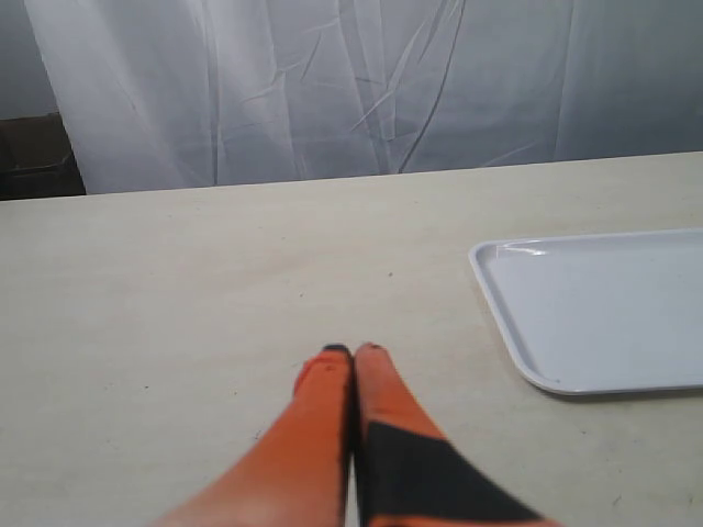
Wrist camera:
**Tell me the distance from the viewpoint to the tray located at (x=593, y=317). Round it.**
~0.43 m

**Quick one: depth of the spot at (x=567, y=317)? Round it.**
~0.43 m

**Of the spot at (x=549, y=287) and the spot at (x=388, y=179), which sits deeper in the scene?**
the spot at (x=388, y=179)

